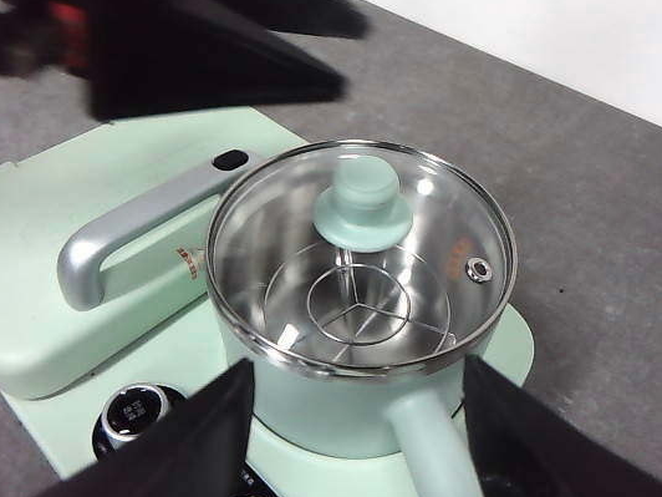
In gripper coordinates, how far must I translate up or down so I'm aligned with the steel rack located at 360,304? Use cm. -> It's 7.9 cm down.
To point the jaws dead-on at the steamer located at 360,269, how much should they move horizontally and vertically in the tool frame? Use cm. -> Move the gripper 0.1 cm right and 6.3 cm down.
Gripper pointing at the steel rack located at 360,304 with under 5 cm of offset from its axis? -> no
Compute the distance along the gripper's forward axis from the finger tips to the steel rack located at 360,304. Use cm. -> Roughly 18.4 cm.
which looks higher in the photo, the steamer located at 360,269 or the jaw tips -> In the photo, the steamer located at 360,269 appears higher than the jaw tips.
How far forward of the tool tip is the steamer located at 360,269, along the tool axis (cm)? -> Around 19.7 cm to go.
